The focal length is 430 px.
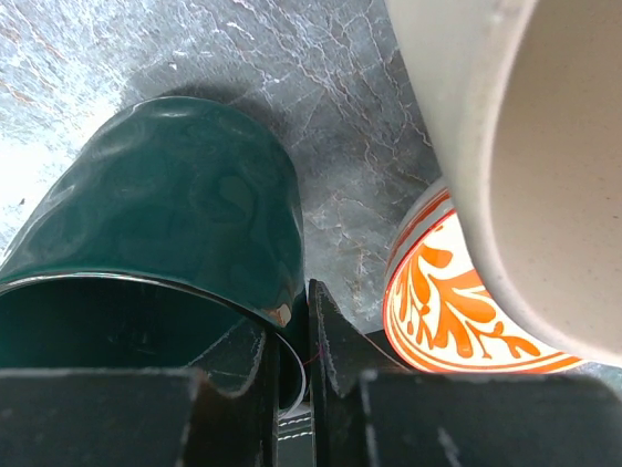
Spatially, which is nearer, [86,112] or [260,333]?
[260,333]

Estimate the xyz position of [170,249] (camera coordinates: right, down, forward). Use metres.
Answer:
(-0.034, 0.004, 0.104)

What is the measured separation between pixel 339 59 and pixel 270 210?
0.065 meters

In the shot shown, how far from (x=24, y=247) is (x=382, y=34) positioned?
13.2 centimetres

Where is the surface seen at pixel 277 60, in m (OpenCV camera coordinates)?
(-0.012, -0.063, 0.157)

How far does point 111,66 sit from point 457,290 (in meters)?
0.175

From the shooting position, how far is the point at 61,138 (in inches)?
6.75

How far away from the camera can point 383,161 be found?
0.187m

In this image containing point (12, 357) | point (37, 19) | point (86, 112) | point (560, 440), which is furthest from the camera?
point (86, 112)

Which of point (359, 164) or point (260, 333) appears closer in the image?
point (260, 333)

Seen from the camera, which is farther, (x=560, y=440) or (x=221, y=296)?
(x=221, y=296)

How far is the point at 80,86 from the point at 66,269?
0.095 m

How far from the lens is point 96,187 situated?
0.386 feet

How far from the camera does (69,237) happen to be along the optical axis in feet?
0.340

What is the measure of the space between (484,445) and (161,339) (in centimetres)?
15.8

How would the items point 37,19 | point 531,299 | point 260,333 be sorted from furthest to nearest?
point 37,19 > point 260,333 > point 531,299

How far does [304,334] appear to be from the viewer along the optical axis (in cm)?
12.5

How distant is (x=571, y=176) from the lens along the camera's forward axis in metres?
0.092

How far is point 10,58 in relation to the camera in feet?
0.494

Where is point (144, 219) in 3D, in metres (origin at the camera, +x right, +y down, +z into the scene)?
(-0.042, -0.003, 0.108)

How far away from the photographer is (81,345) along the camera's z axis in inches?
5.86

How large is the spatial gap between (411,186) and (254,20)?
0.096 m

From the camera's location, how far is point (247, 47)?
15.4 centimetres
